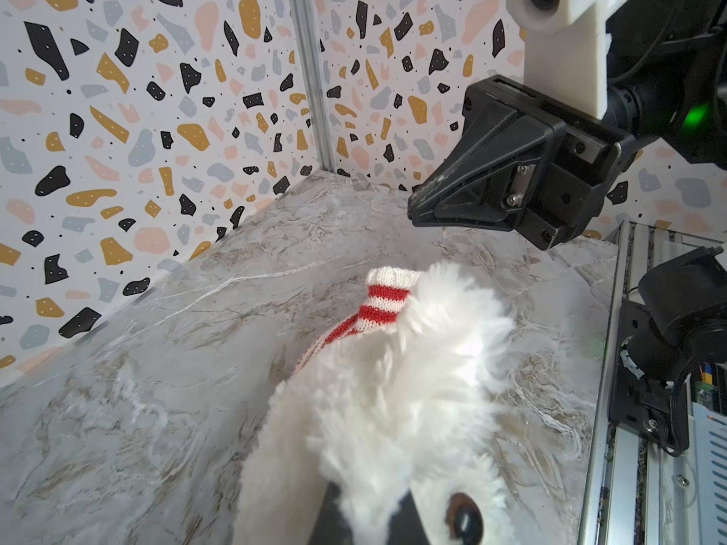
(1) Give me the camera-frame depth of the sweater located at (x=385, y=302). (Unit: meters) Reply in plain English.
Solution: The sweater located at (x=385, y=302) sits 0.199 m from the camera.
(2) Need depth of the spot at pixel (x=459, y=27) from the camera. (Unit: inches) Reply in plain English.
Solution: The distance from the camera to the spot at pixel (x=459, y=27) is 23.6 in.
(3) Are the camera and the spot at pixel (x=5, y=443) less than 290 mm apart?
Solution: nope
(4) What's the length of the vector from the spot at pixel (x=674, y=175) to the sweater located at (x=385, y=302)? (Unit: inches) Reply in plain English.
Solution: Measured in 3D, the distance from the spot at pixel (x=674, y=175) to the sweater located at (x=385, y=302) is 25.4 in.
